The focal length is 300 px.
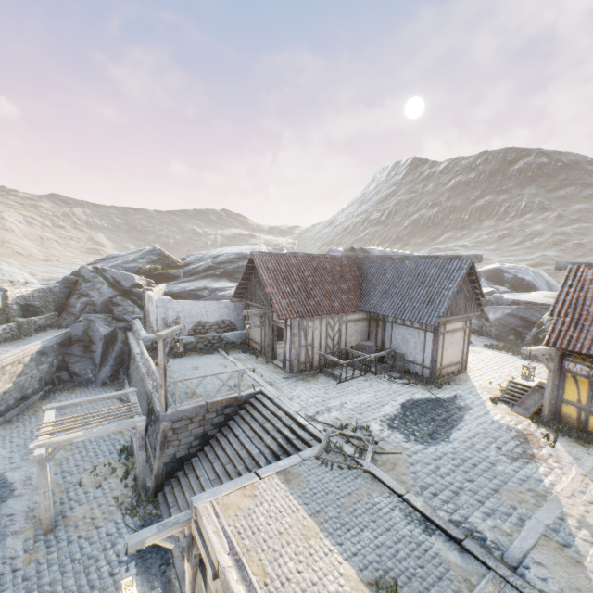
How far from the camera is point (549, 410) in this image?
10.7m

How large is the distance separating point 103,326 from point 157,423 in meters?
13.2

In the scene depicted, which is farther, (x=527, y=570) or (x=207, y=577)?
(x=207, y=577)

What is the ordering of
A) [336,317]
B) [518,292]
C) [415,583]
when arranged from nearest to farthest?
[415,583]
[336,317]
[518,292]

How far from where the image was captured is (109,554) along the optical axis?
8.98 meters

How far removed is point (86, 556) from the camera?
29.2ft

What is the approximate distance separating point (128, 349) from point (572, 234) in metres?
80.4

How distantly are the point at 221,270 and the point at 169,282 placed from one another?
551 centimetres

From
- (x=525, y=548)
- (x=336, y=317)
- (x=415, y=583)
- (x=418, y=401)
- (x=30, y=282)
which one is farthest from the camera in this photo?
(x=30, y=282)

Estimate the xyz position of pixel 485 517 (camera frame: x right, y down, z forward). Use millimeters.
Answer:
(4305, 5045, 6770)

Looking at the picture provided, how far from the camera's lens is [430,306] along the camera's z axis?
543 inches

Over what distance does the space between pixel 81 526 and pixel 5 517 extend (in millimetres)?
2814

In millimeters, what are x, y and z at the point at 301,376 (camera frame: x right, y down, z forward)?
(248, 3903, 14438)

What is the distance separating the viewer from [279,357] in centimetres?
1733

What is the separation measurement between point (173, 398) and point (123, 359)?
12227mm

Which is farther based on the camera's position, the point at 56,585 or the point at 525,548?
the point at 56,585

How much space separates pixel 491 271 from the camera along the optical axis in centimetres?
3272

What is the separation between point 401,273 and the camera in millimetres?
16328

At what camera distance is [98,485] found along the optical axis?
11453 mm

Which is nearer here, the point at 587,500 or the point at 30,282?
the point at 587,500

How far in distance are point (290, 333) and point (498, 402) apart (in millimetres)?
9385

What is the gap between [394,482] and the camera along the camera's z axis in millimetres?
7695

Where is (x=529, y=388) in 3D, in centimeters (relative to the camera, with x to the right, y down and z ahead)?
(967, 383, 1230)
